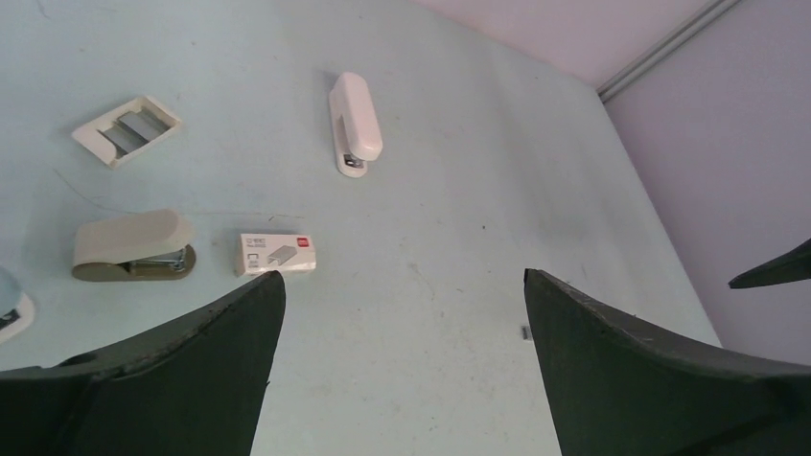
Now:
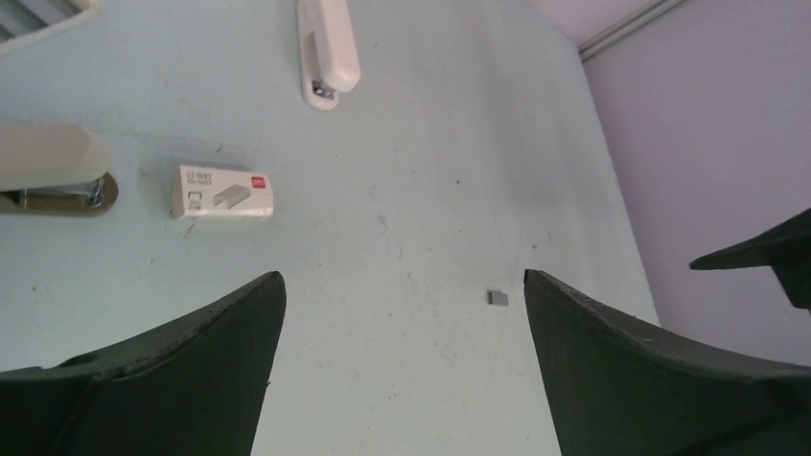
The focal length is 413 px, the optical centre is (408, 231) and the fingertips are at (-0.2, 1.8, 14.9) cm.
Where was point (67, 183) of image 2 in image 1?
[161, 253]
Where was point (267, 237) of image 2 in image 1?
[313, 287]
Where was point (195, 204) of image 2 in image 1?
[253, 264]
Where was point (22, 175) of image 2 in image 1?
[131, 249]
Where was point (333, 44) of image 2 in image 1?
[357, 123]
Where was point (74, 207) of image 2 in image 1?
[165, 272]
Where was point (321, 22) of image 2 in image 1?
[347, 107]
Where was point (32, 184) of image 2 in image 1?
[137, 256]
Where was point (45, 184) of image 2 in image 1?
[146, 255]
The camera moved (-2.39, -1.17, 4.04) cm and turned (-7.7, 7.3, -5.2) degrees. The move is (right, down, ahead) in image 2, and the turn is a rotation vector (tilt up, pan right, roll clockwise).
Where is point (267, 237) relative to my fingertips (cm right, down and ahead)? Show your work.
In image 1: (313, 287)
Lens distortion: small
Corrected for the turn = (313, 287) rotated by (7.7, -7.3, 5.2) degrees = (254, 221)
Parallax in y = 221 - 237 = -16 px
Pixels from centre = 221 - 231 = -10 px
Depth = (focal length * move down - pixels from centre * move ahead) / parallax = (413 * (-1.17) - (-10) * 4.04) / (-16) = (-483.21 - (-40.4)) / (-16) = -442.81 / (-16) = 27.7 cm
Right of the camera = (x - centre x) * depth / focal length = (267 - 408) * 27.7 / 413 = -9.5 cm
Down from the camera = (y - centre y) * depth / focal length = (237 - 231) * 27.7 / 413 = 0.4 cm
From the fingertips = (right, down, depth) - fingertips = (-9.5, 0.4, 27.7) - (-0.2, 1.8, 14.9) = (-9.3, -1.4, 12.8) cm
Would closing now pinch that exact spot? no
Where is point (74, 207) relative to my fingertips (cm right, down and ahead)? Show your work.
In image 1: (165, 272)
Lens distortion: small
Corrected for the turn = (165, 272) rotated by (7.7, -7.3, 5.2) degrees = (88, 191)
Parallax in y = 191 - 207 = -16 px
Pixels from centre = 191 - 231 = -40 px
Depth = (focal length * move down - pixels from centre * move ahead) / parallax = (413 * (-1.17) - (-40) * 4.04) / (-16) = (-483.21 - (-161.6)) / (-16) = -321.61 / (-16) = 20.1 cm
Right of the camera ≈ -16.5 cm
Down from the camera ≈ -1.2 cm
From the fingertips = (right, down, depth) - fingertips = (-16.5, -1.2, 20.1) - (-0.2, 1.8, 14.9) = (-16.3, -3.0, 5.2) cm
Would closing now pinch that exact spot? no
